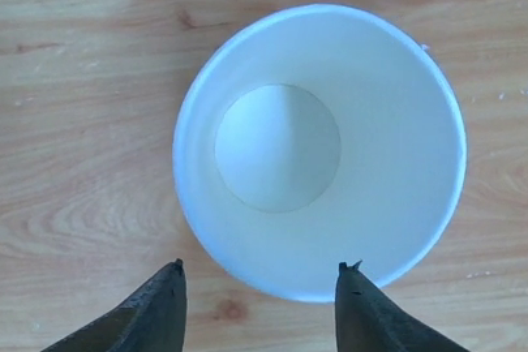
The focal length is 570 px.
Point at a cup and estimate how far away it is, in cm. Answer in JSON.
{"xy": [318, 154], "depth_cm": 27.5}
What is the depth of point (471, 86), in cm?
28.3
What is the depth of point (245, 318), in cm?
28.6
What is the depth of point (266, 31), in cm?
16.5
